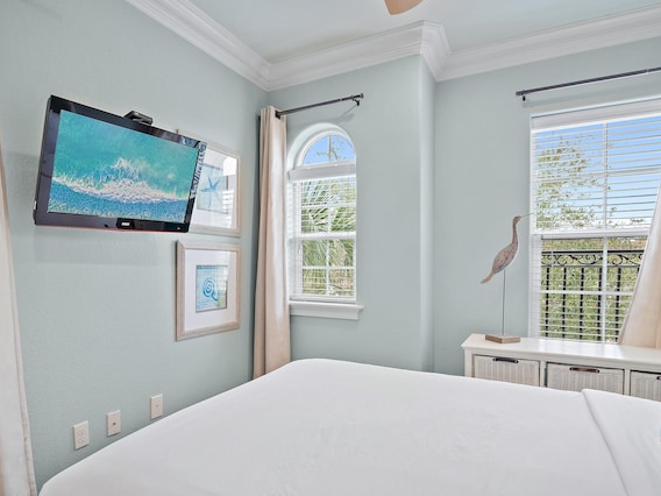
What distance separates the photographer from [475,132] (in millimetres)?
2990

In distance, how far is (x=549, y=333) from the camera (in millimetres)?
2799

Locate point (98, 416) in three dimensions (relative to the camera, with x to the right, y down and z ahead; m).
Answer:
(-1.18, 0.85, 2.00)

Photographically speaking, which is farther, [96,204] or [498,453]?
[96,204]

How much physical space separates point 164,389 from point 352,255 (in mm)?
1593

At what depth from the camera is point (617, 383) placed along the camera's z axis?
216cm

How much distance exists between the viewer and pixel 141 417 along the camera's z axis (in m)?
2.22

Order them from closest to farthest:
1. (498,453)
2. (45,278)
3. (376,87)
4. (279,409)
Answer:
(498,453)
(279,409)
(45,278)
(376,87)

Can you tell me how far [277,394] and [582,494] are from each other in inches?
40.2

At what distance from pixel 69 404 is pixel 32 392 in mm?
199

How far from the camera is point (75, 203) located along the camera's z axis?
1763 mm

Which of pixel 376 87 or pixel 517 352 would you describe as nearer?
pixel 517 352

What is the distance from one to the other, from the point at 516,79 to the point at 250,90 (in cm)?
194

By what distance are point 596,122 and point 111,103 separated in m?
2.96

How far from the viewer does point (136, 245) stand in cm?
219

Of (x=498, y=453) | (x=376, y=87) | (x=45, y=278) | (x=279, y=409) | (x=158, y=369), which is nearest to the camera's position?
(x=498, y=453)

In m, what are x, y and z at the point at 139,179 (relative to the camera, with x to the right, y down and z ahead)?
(-0.98, -0.35, 2.02)

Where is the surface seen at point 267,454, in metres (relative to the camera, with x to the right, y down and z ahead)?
(-0.18, 0.57, 1.11)

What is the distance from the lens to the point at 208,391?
2.66m

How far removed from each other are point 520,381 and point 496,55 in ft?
7.21

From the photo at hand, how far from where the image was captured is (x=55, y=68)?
181 cm

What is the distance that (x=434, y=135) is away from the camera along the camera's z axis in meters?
3.10

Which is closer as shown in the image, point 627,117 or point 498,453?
point 498,453
